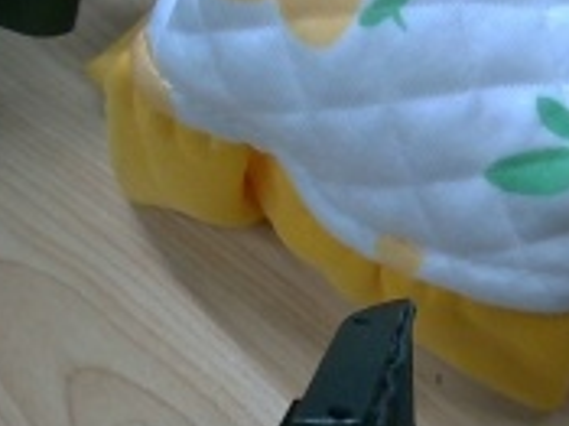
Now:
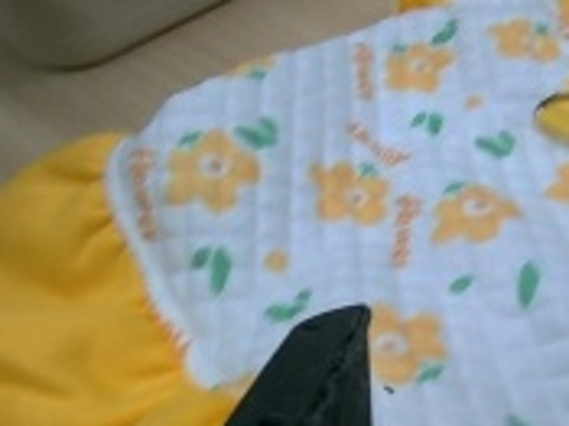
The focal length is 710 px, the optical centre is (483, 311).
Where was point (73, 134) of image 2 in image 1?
hidden
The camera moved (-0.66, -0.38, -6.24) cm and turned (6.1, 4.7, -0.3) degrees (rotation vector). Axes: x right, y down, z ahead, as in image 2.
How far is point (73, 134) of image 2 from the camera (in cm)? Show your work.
Match in image 1: hidden, so can't triangulate
Depth ≈ 29.7 cm
